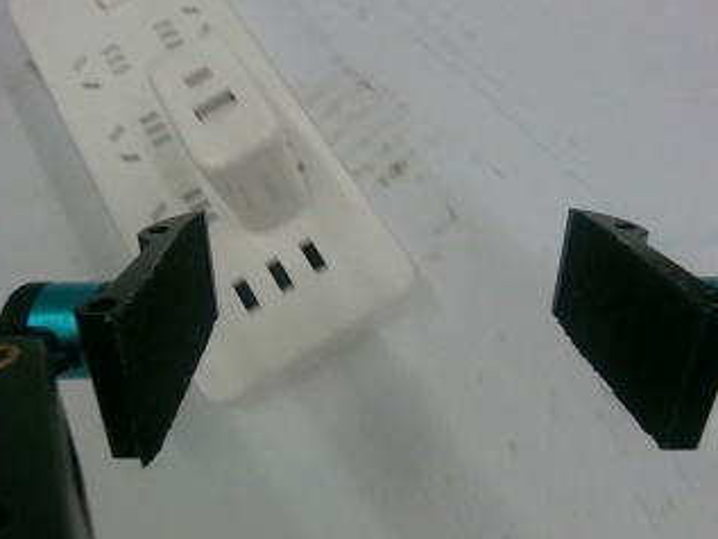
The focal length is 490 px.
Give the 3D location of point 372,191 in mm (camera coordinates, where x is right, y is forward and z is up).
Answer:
(6, 221, 35)

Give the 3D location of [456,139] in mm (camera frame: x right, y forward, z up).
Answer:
(45, 230, 61)

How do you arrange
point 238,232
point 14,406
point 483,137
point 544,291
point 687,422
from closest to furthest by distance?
point 14,406, point 687,422, point 238,232, point 544,291, point 483,137

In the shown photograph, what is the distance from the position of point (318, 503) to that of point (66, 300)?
13.2cm

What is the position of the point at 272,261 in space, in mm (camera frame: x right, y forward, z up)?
(-31, 178, 3)

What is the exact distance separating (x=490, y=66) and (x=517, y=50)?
0.058 feet

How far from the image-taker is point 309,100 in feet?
0.778

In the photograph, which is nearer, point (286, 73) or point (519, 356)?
point (519, 356)

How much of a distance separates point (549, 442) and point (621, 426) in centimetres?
2.9

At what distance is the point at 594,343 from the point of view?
100mm

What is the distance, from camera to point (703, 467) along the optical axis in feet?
0.601

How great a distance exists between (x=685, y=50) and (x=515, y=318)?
0.553 feet

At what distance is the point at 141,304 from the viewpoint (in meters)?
0.077

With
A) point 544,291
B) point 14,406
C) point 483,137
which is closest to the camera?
point 14,406

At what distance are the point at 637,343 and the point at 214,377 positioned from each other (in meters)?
0.127

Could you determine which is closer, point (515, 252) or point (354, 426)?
point (354, 426)

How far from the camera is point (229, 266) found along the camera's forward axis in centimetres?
17.8

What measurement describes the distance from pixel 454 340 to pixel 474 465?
47mm

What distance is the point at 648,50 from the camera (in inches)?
9.74

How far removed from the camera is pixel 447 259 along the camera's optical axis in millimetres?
210

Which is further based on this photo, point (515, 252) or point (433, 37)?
point (433, 37)

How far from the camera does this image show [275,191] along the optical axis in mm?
174

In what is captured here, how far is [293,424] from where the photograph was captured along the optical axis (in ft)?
0.617
